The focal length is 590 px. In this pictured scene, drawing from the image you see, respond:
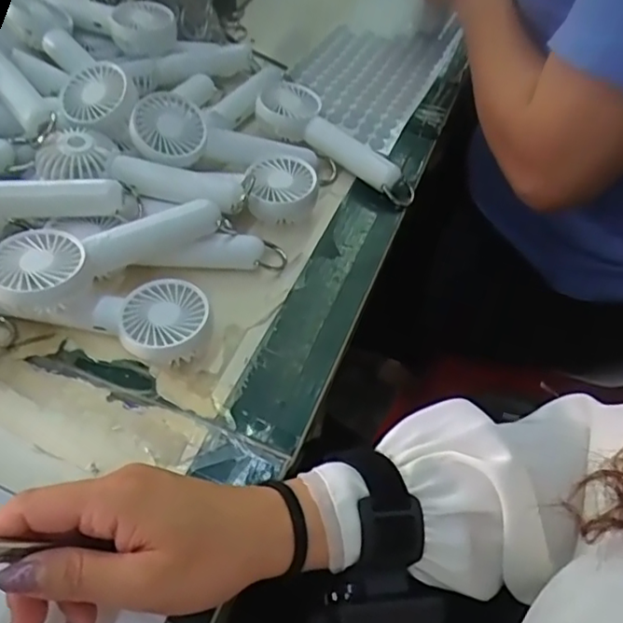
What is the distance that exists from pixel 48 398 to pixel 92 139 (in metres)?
0.185

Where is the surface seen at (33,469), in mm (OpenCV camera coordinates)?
(-156, 89, 329)

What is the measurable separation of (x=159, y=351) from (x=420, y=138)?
0.331 meters

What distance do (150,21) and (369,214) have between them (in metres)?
0.264

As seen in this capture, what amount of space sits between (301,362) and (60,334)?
0.159 metres

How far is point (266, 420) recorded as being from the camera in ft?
1.176

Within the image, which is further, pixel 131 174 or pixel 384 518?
pixel 131 174

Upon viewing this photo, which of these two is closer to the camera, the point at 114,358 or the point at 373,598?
the point at 373,598

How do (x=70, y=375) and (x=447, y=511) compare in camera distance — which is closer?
(x=447, y=511)

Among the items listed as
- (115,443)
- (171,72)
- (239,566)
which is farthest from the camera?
(171,72)

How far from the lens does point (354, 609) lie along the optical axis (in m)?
0.286

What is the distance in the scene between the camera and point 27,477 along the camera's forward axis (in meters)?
0.327

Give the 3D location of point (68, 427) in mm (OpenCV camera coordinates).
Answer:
(-143, 68, 345)

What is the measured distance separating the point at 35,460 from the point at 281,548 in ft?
0.514

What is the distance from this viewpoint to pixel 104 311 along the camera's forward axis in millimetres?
366

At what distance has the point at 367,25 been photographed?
64.5 cm

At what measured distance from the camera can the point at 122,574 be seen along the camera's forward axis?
245 mm

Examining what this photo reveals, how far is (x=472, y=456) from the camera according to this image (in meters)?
0.307

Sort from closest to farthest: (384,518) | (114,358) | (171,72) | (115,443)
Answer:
(384,518) < (115,443) < (114,358) < (171,72)

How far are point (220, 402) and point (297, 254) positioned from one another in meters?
0.132

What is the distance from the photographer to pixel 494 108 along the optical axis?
1.565 feet

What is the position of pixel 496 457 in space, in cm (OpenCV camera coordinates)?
(9.6, 7.5, 30.3)

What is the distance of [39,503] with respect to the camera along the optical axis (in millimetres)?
252
